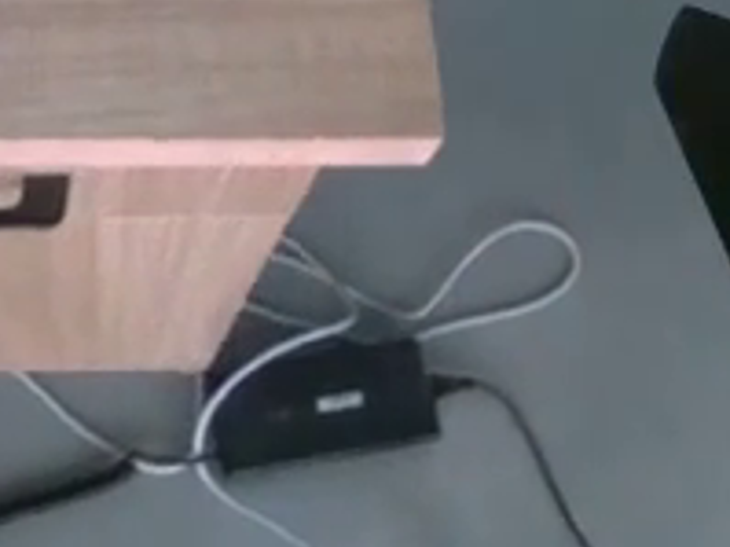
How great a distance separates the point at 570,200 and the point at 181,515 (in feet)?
1.72

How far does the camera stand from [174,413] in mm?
1195

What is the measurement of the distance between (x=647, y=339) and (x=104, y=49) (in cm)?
96.5

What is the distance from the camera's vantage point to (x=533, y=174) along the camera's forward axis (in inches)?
52.56

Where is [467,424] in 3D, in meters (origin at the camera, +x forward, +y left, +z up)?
(1.269, -0.093, -0.146)

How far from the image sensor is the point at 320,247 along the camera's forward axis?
4.161ft

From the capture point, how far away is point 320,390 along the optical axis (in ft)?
4.02

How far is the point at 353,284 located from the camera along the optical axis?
49.90 inches

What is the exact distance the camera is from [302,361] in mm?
1226

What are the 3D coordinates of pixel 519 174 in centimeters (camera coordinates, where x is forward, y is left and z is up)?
(133.2, -15.6, 10.8)

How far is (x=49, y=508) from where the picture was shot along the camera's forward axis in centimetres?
115.1

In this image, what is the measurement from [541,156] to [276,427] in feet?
1.34

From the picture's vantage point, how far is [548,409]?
1292mm

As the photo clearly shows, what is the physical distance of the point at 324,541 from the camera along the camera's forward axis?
3.976 feet

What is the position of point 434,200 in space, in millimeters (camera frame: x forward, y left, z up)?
(1304, -68, 79)
